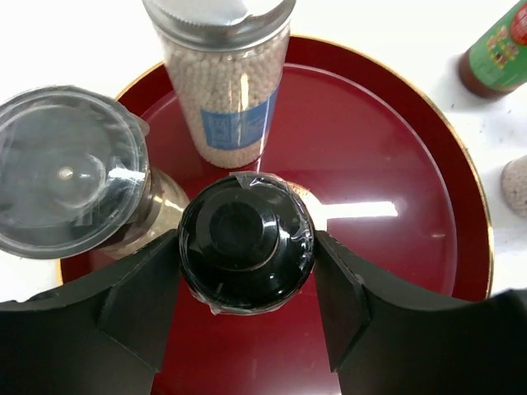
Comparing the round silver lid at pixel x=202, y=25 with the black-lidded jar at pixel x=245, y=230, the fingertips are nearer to the black-lidded jar.
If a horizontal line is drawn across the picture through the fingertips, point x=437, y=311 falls below it.
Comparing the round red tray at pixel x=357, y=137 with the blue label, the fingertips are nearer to the blue label.
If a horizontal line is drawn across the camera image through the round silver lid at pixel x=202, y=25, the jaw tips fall below it.
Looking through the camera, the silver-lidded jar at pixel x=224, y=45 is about 4.4 in away.
